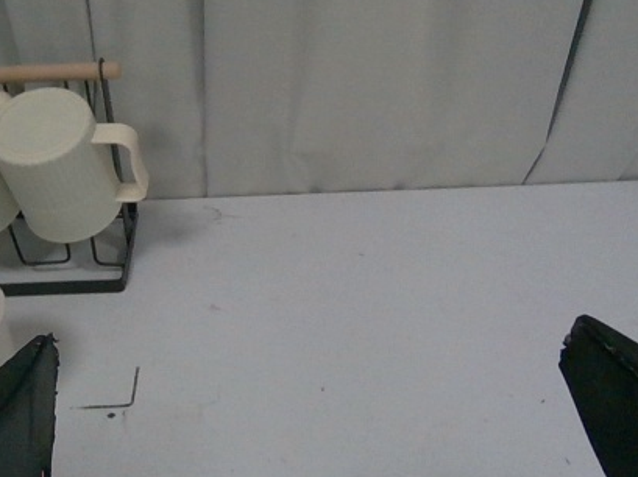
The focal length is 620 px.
Width across the cup near <49, 145>, please. Reply in plain English.
Answer:
The estimated width of the cup near <49, 145> is 9.5 centimeters.
Range to the cup near <49, 145>? Reply in plain English.
Answer:
The cup near <49, 145> lies at roughly 42.0 centimeters from the camera.
